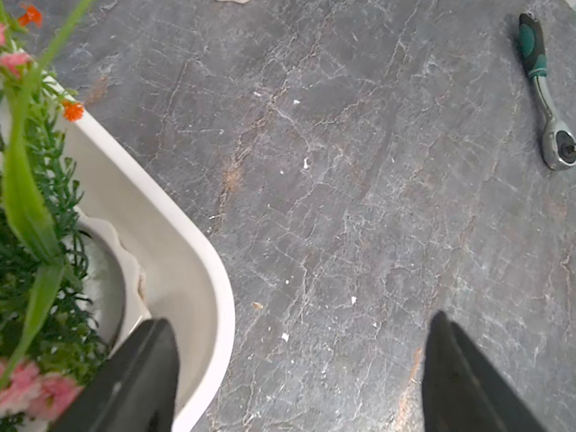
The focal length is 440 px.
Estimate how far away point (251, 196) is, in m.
0.29
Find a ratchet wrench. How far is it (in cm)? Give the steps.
Location: (544, 91)
Opposite edges: (518, 17), (566, 168)
Apparent span = sqrt((566 - 518)^2 + (168 - 17)^2) = 158 px
Actual span: about 14.9 cm
Depth = focal length * actual span / apparent span = 440 * 14.9 / 158 = 41.5 cm
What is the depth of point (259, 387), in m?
0.26
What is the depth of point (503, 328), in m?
0.32
